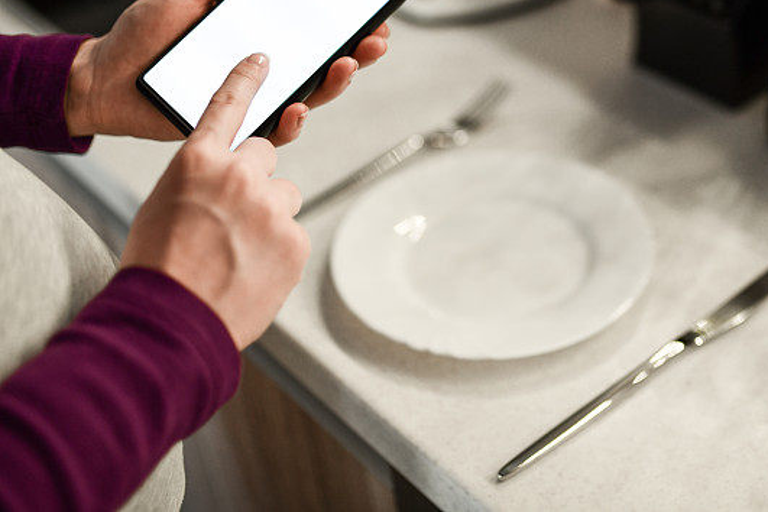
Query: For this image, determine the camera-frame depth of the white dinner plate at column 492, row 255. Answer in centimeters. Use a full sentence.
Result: The z-distance from the camera to the white dinner plate at column 492, row 255 is 77.4 centimeters.
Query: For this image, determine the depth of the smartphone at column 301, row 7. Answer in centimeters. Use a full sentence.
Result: The z-distance from the camera to the smartphone at column 301, row 7 is 71.9 centimeters.
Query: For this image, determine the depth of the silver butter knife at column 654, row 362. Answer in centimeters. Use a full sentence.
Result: The z-distance from the camera to the silver butter knife at column 654, row 362 is 70.9 centimeters.
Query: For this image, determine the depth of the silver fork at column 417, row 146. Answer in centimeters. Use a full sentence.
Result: The z-distance from the camera to the silver fork at column 417, row 146 is 86.6 centimeters.
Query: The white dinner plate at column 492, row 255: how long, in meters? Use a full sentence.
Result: The estimated length of the white dinner plate at column 492, row 255 is 0.176 meters.
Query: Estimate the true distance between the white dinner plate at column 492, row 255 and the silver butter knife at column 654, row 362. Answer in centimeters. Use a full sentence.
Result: A string stretched from the white dinner plate at column 492, row 255 to the silver butter knife at column 654, row 362 would measure 11.7 centimeters.
